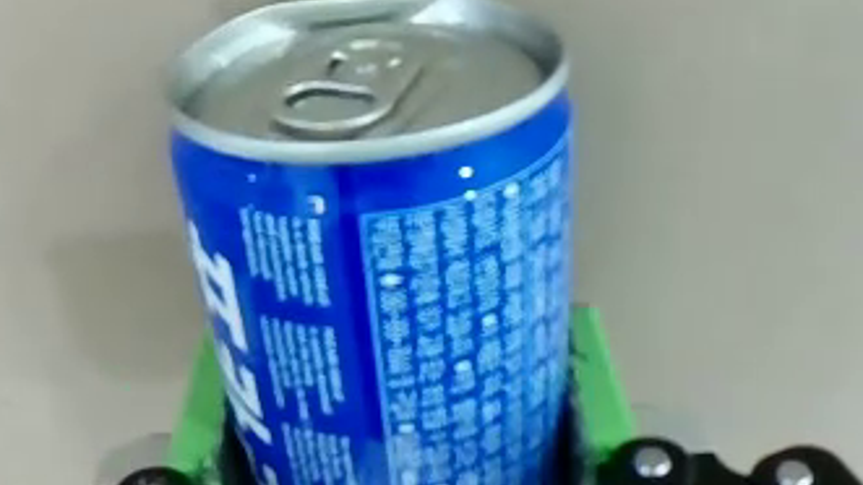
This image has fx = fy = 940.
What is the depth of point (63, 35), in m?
0.142
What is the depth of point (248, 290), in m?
0.116
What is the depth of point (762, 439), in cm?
20.2
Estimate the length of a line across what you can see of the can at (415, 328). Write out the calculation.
Physical size ≈ 4.9 cm
Edges: (214, 337), (566, 322)
Size in the image = √((566 - 214)² + (337 - 322)²) = 352 px
